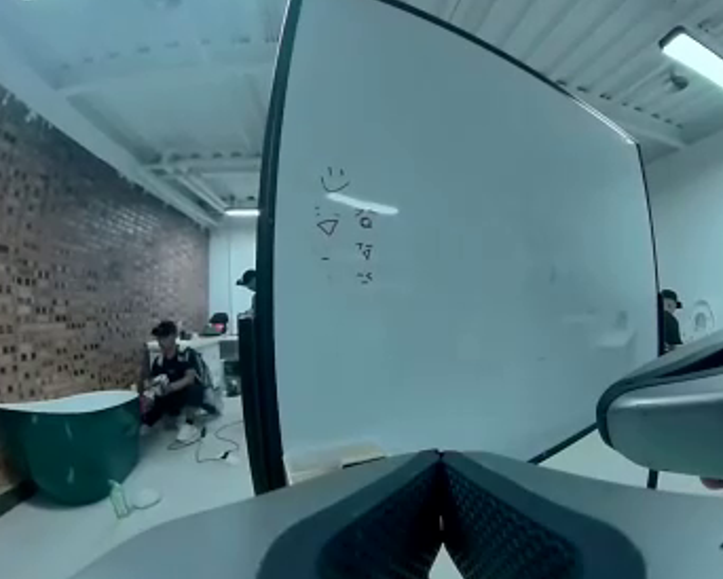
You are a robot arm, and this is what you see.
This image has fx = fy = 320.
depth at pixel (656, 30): 126.4 cm
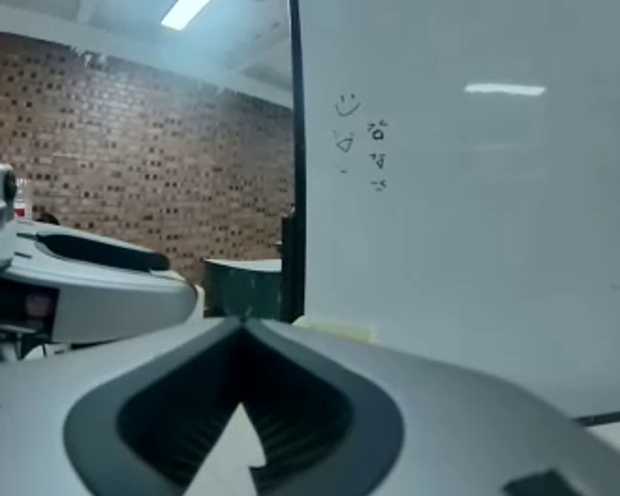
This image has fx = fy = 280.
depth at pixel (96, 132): 169.7 cm
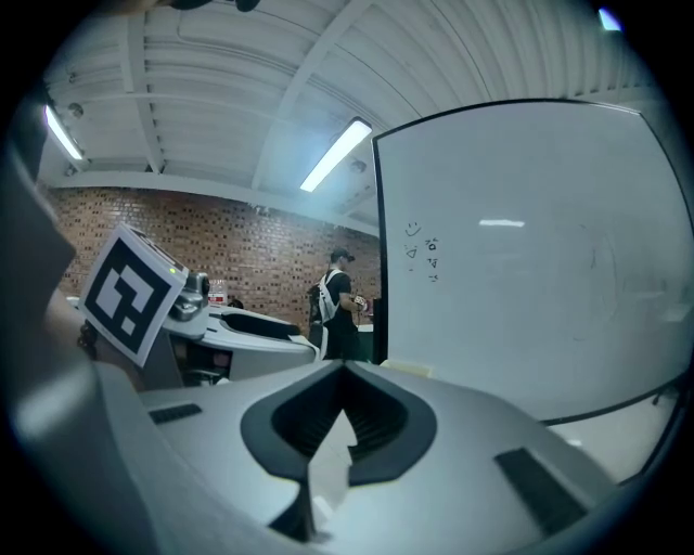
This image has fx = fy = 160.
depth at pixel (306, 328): 244.9 cm
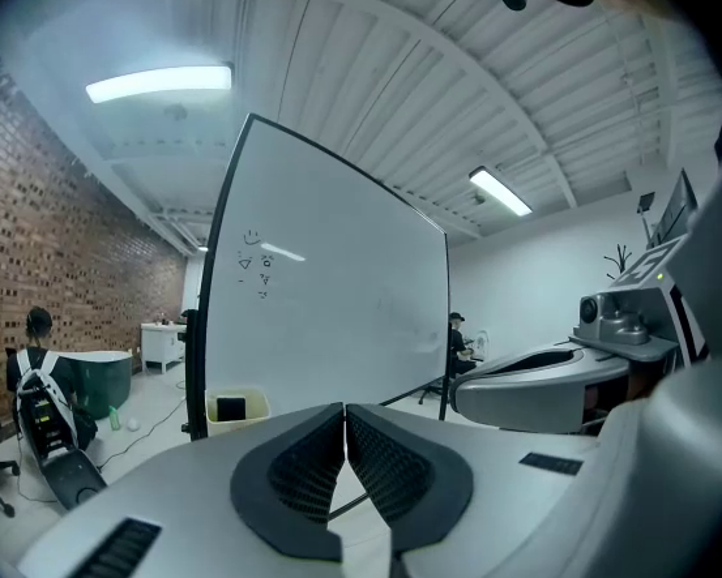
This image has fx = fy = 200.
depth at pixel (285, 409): 41.6 cm
